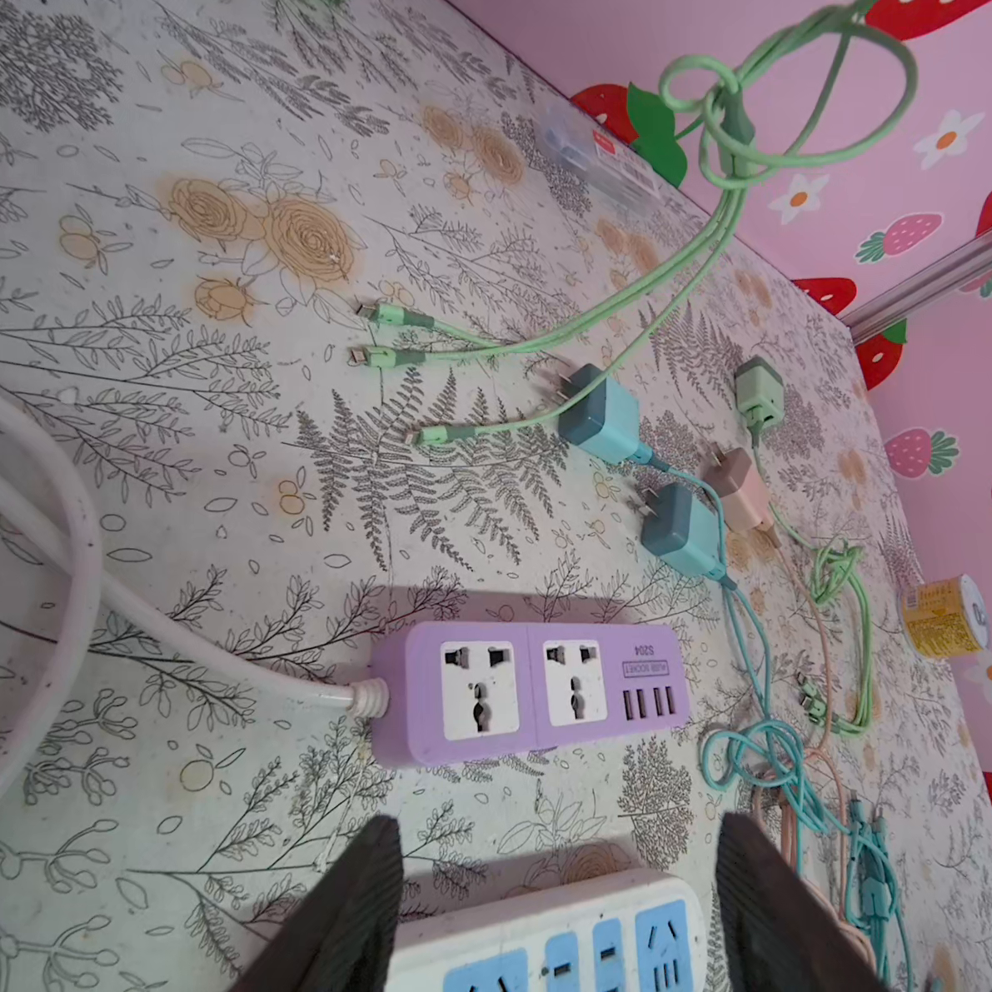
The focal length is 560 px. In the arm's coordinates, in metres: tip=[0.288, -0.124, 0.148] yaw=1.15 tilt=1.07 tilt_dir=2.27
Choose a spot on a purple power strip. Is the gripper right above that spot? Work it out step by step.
Purple power strip: at (500, 689)
Spot straight below the gripper: (301, 835)
Gap right in the image: about 0.059 m
Gap up in the image: about 0.047 m
Image right, in the arm's axes = (cos(yaw), sin(yaw)) = (cos(1.15), sin(1.15)) = (0.408, 0.913)
Image up, in the arm's axes = (-sin(yaw), cos(yaw)) = (-0.913, 0.408)
Move = gap right * image right + gap up * image up = 0.059 * (0.408, 0.913) + 0.047 * (-0.913, 0.408) = (-0.019, 0.073) m
Goal = tip + move = (0.288, -0.124) + (-0.019, 0.073) = (0.269, -0.051) m
Distance to move = sqrt((-0.019)^2 + 0.073^2) = 0.075 m
Lined up (within 0.02 m)? 0.075 >= 0.02, so no
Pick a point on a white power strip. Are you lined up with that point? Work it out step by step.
White power strip: at (600, 939)
Spot straight below the gripper: (301, 835)
Gap right in the image: about 0.114 m
Gap up in the image: about -0.038 m
Image right, in the arm's axes = (cos(yaw), sin(yaw)) = (cos(1.15), sin(1.15)) = (0.408, 0.913)
Image up, in the arm's axes = (-sin(yaw), cos(yaw)) = (-0.913, 0.408)
Move = gap right * image right + gap up * image up = 0.114 * (0.408, 0.913) + (-0.038) * (-0.913, 0.408) = (0.081, 0.089) m
Goal = tip + move = (0.288, -0.124) + (0.081, 0.089) = (0.369, -0.035) m
Distance to move = sqrt(0.081^2 + 0.089^2) = 0.120 m
Lined up (within 0.02 m)? 0.120 >= 0.02, so no
